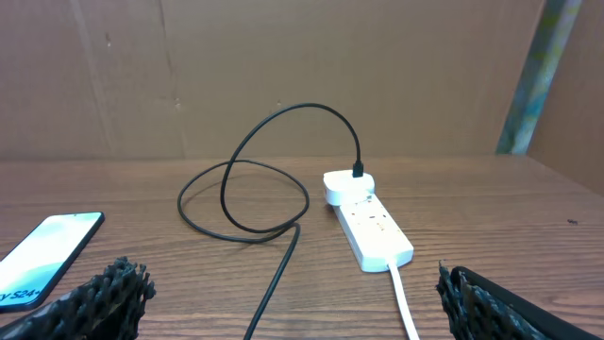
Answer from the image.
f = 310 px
the phone lateral side vs the fingertips: Left.
the phone offset from fingertips along pointing direction: 18.7 centimetres.
